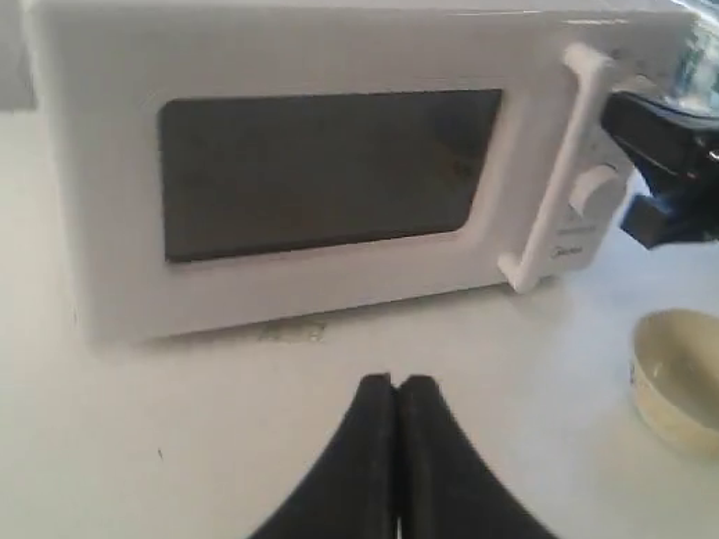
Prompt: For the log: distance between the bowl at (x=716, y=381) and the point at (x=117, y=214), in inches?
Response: about 17.4 in

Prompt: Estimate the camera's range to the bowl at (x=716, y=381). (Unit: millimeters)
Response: about 514 mm

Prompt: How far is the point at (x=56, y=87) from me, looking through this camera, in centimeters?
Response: about 33.4 cm

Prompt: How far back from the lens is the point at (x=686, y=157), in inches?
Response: about 13.4 in

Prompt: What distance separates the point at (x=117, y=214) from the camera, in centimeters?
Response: about 39.6 cm

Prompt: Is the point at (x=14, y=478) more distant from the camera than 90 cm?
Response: nope

